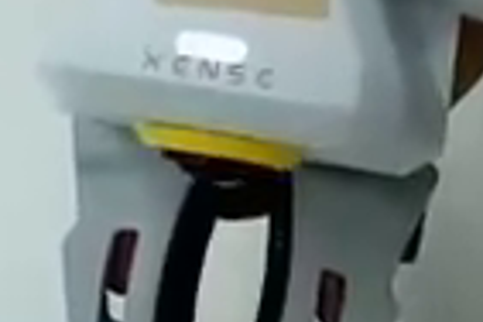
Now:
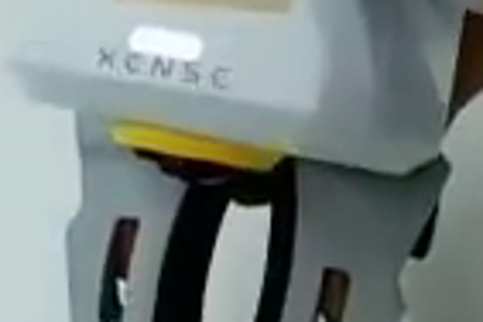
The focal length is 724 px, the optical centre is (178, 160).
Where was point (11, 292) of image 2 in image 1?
out of view
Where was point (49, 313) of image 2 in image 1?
out of view
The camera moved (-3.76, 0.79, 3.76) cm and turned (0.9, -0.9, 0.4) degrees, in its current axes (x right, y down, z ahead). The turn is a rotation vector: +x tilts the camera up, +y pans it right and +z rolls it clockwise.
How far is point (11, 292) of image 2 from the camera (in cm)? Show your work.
In image 1: out of view, so can't triangulate
Depth ~ 29.3 cm
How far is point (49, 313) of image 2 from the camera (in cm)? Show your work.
In image 1: out of view, so can't triangulate
Depth ~ 28.6 cm
